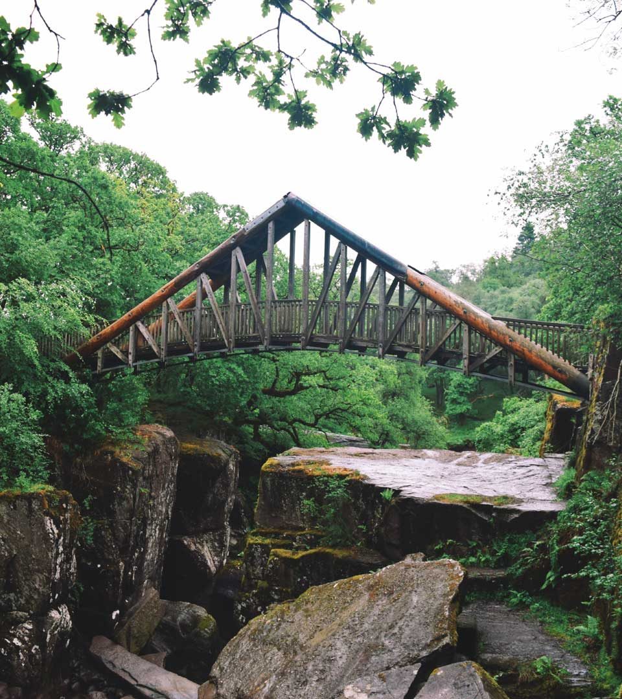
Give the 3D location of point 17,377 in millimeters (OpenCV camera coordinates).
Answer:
(-6717, 646, 13820)

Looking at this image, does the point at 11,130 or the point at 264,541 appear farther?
the point at 11,130

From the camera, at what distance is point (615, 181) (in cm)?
970

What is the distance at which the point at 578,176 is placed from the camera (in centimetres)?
1127

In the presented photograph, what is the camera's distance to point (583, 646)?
21.6 ft

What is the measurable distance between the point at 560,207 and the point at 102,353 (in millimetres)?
12474

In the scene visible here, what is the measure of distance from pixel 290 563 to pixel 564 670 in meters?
5.36

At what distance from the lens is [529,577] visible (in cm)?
862

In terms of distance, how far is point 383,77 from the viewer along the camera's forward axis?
4.41 metres

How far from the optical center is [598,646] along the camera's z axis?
651cm

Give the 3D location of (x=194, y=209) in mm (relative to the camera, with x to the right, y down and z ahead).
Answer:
(-5862, -7031, 30234)

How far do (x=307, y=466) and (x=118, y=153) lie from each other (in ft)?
70.2

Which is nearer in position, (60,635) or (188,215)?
(60,635)

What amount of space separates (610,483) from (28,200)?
16.5m

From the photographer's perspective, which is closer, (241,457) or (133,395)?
(133,395)

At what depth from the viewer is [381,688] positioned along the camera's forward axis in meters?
5.62

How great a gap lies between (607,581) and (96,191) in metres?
16.6

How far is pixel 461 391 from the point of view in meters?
41.0

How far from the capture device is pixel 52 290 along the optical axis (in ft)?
43.9

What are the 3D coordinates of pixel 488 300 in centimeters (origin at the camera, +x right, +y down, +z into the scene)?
(1317, -362, 4466)

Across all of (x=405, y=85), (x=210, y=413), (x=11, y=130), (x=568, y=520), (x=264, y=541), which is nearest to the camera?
(x=405, y=85)

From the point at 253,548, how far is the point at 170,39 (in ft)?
28.9

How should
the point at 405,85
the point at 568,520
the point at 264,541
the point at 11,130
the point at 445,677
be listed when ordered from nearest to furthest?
the point at 405,85, the point at 445,677, the point at 568,520, the point at 264,541, the point at 11,130
